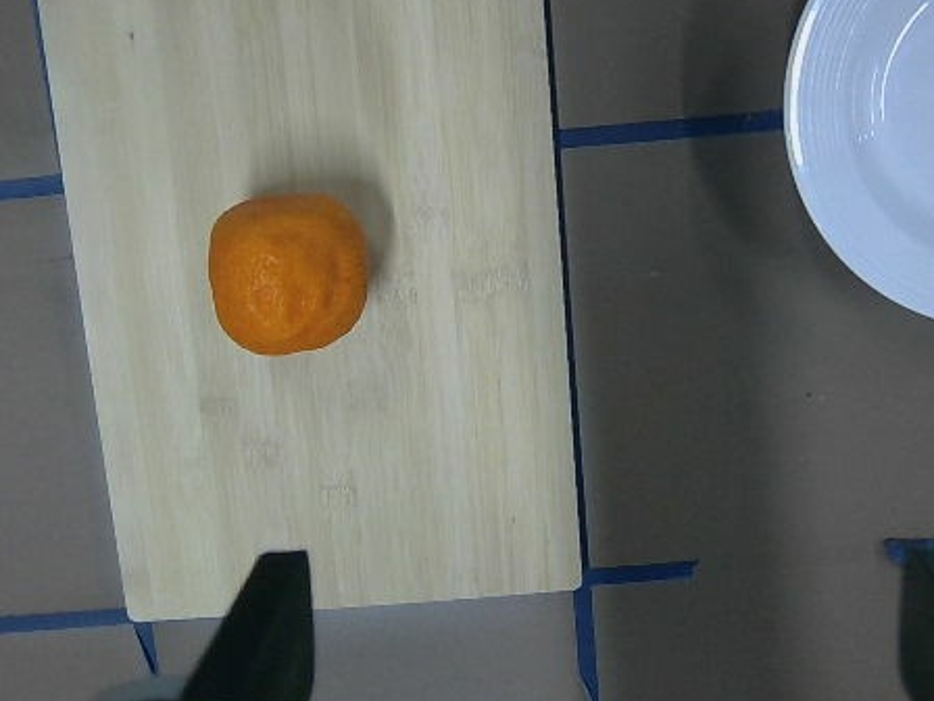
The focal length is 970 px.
Pushing it toward the image centre, which direction does the orange @ (288, 259) go: left or right?
right
Would cropping away the right half of the photo leave the orange @ (288, 259) in it?
yes
